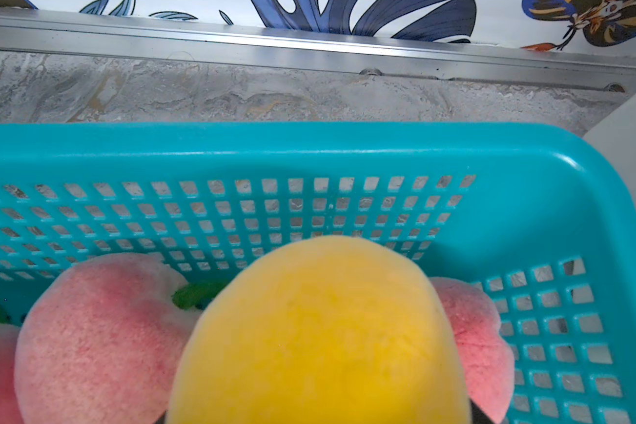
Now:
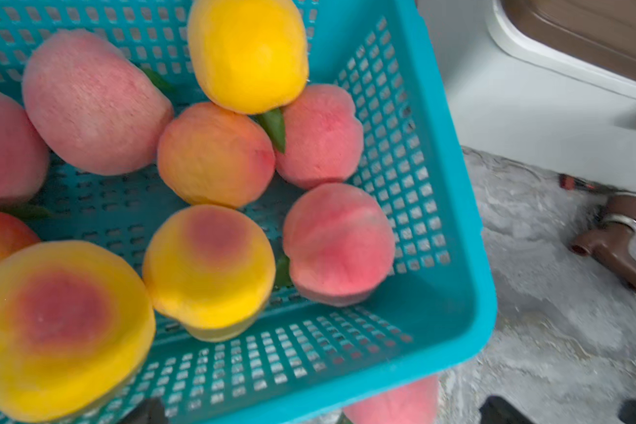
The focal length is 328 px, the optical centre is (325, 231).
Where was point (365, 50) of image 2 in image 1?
[527, 284]
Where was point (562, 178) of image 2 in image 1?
out of view
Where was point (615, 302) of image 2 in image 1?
out of view
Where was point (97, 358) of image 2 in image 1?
out of view
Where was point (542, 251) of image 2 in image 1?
out of view
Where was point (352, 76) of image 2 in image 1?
[497, 305]
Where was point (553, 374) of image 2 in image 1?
out of view
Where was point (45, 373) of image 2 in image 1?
out of view
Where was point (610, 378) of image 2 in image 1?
out of view
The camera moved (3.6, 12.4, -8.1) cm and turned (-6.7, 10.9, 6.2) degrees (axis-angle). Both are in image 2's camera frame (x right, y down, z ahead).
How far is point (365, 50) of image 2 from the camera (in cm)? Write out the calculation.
In image 1: (527, 284)
Lens distortion: small, but non-square pixels can throw off triangulation
Depth ≈ 24.6 cm
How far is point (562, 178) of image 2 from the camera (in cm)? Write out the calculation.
In image 1: out of view, so can't triangulate
Depth ≈ 35.3 cm
